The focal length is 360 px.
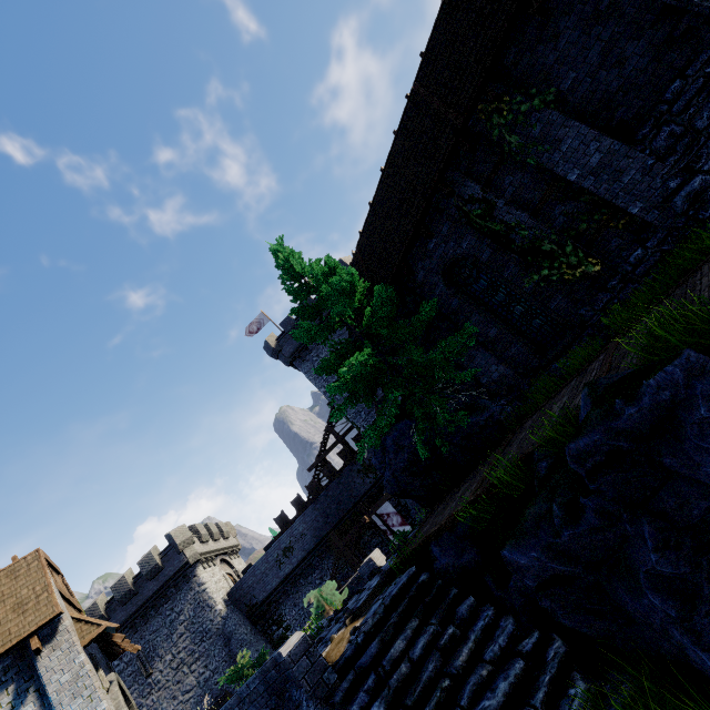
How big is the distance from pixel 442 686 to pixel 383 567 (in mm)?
5435

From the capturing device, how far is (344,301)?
34.1 ft

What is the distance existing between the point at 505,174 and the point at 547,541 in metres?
8.81

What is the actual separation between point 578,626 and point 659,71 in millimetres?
9611

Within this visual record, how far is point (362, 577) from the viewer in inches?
639

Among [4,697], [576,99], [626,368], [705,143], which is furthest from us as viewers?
[4,697]

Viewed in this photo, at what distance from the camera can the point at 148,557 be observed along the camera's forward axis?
95.9 ft

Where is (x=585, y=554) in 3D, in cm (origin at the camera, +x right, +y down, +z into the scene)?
(236, 204, 364)

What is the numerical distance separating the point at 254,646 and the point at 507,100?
35703 millimetres

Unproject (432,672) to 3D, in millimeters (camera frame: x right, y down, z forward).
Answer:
(1021, 4207, 4699)

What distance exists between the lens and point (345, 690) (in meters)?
5.06

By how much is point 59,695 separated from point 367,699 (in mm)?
11390

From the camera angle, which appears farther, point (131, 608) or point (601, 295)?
point (131, 608)

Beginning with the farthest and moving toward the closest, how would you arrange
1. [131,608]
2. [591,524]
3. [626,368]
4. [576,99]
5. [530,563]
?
[131,608] > [576,99] > [626,368] > [530,563] > [591,524]

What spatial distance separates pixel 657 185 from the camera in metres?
7.30

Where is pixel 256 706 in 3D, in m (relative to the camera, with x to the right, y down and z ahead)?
(-2.13, 7.62, 7.70)

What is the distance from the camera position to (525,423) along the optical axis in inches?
316

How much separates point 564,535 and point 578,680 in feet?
5.64

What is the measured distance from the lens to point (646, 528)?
10.4ft

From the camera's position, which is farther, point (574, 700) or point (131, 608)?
point (131, 608)

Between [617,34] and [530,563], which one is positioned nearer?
[530,563]

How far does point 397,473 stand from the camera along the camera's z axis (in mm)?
10336

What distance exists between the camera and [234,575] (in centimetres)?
3462
